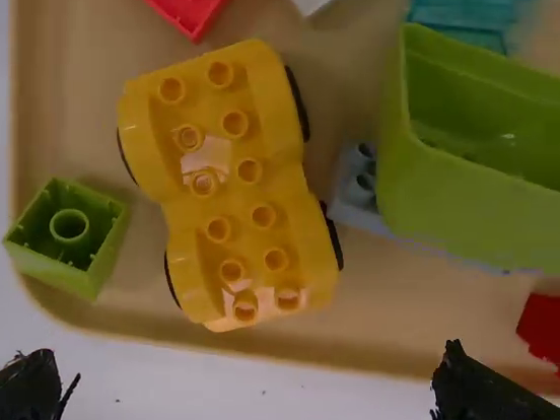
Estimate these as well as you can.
Input: Is the tray at (x=388, y=312) on the gripper's line, within 50 mm?
Output: No.
Input: Verify: TCP axis passes within 33 mm of the small green block at (x=69, y=237).
Output: No.
Input: In order to align with the teal block at (x=467, y=8), should the arm translate left or right?
Output: Should be right.
Input: Compute the up-down displacement of the teal block at (x=467, y=8) from the gripper's pointing axis in the gripper's own frame. In millimetres, please.
Output: Around 82 mm up, I think.
